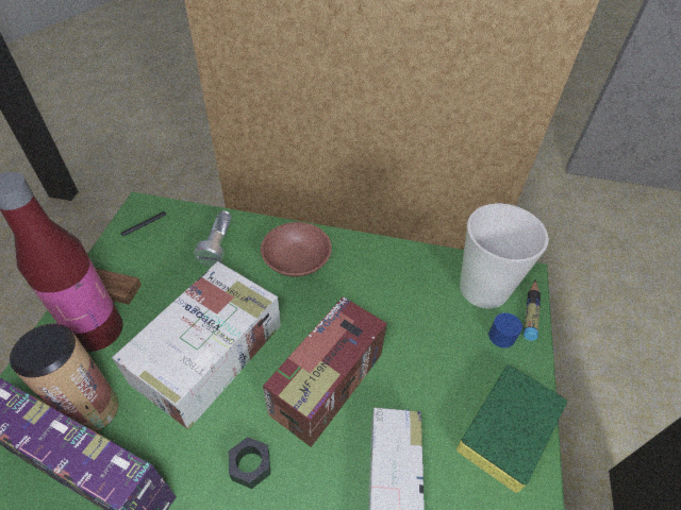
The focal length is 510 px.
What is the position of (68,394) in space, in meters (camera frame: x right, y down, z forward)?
(-0.246, 0.127, 0.457)

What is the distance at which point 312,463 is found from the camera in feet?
1.67

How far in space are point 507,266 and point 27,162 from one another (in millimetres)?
1829

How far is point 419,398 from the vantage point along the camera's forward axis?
559mm

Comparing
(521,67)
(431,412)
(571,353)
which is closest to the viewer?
(431,412)

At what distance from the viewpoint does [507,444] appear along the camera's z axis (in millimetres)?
497

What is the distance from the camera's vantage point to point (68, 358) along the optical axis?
43.5cm

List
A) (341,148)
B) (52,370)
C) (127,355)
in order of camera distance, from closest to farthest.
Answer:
1. (52,370)
2. (127,355)
3. (341,148)

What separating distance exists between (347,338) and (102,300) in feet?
0.89

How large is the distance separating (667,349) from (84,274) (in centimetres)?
145.7

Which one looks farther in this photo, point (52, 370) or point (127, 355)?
point (127, 355)

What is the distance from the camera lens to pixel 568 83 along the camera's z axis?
2.25 m

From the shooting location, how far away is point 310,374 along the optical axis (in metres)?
0.50

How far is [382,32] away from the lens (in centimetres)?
80.6

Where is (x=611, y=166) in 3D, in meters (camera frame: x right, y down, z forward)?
(0.954, -0.313, 1.781)

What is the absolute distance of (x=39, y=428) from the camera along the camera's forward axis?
1.411ft

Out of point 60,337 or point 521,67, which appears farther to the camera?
point 521,67

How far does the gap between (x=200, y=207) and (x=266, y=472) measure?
15.77 inches

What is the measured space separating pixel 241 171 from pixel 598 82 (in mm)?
1897

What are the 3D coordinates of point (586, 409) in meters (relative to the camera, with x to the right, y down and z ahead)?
(0.612, 0.384, 1.255)

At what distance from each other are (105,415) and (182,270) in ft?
0.69

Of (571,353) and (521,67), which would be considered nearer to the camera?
(521,67)

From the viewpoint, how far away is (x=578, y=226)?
5.477ft
